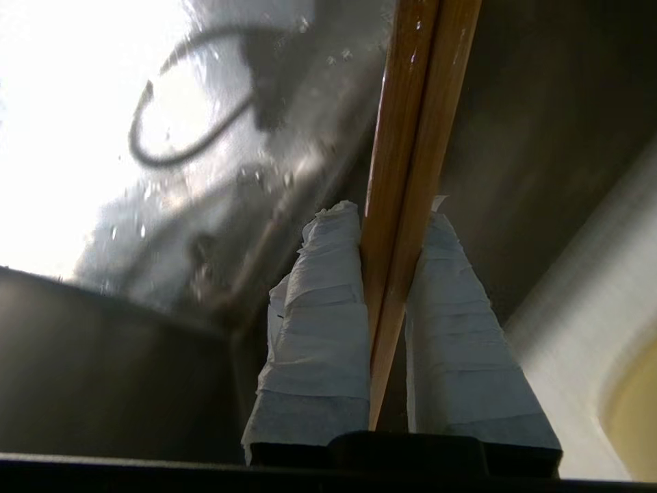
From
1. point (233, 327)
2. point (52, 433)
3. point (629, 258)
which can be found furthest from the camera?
point (233, 327)

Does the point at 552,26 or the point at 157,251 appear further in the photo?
the point at 157,251

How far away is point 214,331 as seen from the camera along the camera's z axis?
1.214ft

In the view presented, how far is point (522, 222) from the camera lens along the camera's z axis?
0.636 ft

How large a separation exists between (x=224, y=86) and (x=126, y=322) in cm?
18.7

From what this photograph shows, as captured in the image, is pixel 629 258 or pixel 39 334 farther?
pixel 39 334

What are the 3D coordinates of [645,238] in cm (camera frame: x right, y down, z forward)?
(11.7, -0.3, 15.8)

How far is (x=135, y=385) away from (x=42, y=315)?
0.08 meters

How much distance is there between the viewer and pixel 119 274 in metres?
0.33

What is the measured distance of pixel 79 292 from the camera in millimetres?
326

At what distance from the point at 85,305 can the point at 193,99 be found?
0.17 metres

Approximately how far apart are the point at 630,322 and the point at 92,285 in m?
0.34

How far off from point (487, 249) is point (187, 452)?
22.9cm

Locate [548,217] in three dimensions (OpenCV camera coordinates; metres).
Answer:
(0.093, -0.012, 0.184)

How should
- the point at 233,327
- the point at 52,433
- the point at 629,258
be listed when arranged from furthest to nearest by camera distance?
1. the point at 233,327
2. the point at 52,433
3. the point at 629,258

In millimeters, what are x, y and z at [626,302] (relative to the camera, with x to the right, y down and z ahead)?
(117, 22, 168)

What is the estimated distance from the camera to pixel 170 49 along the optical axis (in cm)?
28.2

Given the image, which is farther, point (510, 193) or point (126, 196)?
point (126, 196)

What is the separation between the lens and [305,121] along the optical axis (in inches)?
12.63

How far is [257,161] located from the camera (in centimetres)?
32.5

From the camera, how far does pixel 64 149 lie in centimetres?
28.9

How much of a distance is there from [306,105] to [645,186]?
0.22m

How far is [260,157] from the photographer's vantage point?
1.064 feet
